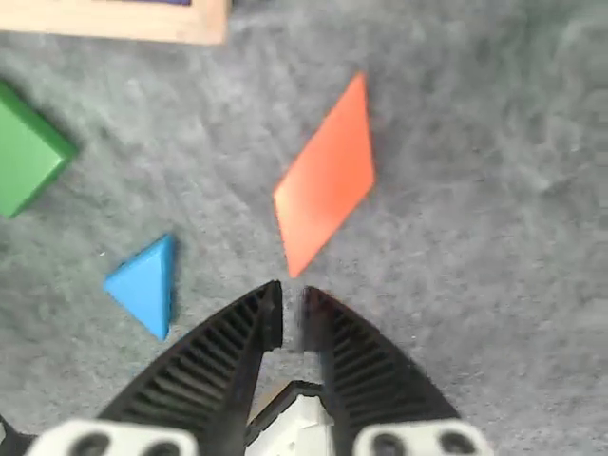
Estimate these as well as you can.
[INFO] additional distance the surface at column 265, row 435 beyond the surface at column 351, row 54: 6 cm
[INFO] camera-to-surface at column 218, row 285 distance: 18 cm
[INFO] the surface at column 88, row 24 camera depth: 13 cm
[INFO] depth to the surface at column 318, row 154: 15 cm
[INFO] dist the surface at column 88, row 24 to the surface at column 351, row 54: 8 cm
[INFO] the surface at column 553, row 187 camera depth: 15 cm
